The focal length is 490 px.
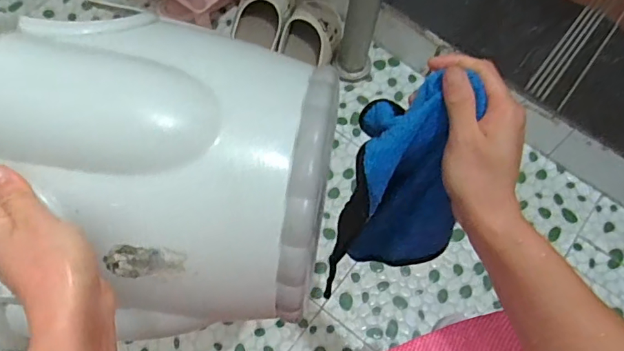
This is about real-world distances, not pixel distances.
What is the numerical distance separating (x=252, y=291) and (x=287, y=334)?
0.502 m

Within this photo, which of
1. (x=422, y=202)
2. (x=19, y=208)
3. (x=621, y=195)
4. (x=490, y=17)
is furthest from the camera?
(x=490, y=17)

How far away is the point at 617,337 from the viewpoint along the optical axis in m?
0.321

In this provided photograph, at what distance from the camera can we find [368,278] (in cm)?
89.4

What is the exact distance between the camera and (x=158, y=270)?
1.164ft

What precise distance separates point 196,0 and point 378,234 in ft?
2.216

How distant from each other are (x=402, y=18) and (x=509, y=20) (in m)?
0.254

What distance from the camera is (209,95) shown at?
35.3 centimetres

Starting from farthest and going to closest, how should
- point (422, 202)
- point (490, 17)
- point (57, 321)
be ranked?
point (490, 17) > point (422, 202) > point (57, 321)

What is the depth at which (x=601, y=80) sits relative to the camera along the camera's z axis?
101.5cm

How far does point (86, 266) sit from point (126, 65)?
150mm

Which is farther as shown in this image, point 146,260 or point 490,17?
point 490,17

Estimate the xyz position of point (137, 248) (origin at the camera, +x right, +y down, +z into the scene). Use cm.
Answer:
(-12.4, 5.2, 34.5)

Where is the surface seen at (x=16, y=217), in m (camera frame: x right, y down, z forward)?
(-0.187, 0.026, 0.306)

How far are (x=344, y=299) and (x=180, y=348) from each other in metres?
0.298

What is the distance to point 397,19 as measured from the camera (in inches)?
39.47

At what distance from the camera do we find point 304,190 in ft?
1.151

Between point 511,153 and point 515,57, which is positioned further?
point 515,57

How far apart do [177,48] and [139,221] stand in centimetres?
15.7

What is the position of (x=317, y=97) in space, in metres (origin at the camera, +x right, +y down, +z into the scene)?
(0.004, -0.060, 0.374)

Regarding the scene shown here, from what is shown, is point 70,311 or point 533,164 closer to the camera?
point 70,311

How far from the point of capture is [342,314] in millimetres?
866

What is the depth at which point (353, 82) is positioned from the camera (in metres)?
1.053
